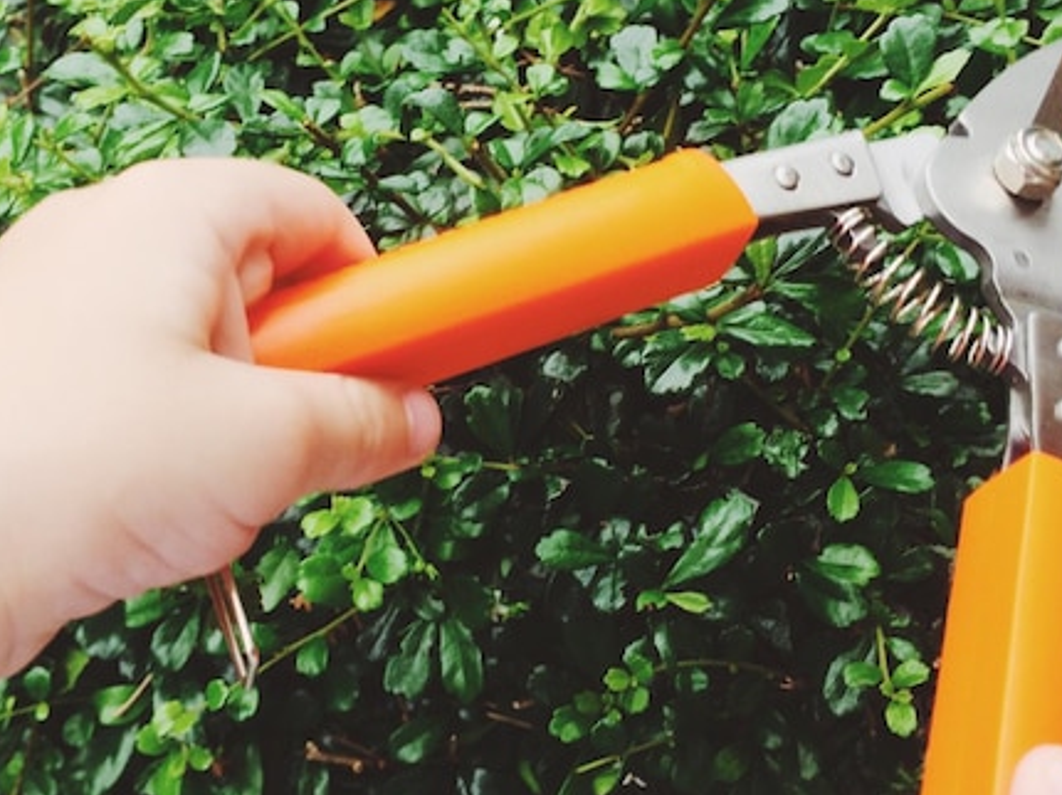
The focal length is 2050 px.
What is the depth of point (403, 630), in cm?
44.4
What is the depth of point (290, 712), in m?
0.455
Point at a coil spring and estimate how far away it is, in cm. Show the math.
Pixel: (919, 295)
Edge pixels: (833, 223), (1006, 366)
Apparent size = sqrt((1006 - 833)^2 + (366 - 223)^2) = 224 px
Physical size ≈ 4.5 cm
Depth = focal length * physical size / apparent size = 2050 * 4.5 / 224 = 41.2 cm
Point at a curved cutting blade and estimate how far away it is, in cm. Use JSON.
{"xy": [1033, 90], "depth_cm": 40.4}
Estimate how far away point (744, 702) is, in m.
0.431
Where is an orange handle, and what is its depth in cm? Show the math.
Pixel: (512, 275)
Edge pixels: (255, 354), (749, 206)
Apparent size = sqrt((749 - 255)^2 + (354 - 206)^2) = 516 px
Physical size ≈ 9.3 cm
Depth = focal length * physical size / apparent size = 2050 * 9.3 / 516 = 36.9 cm
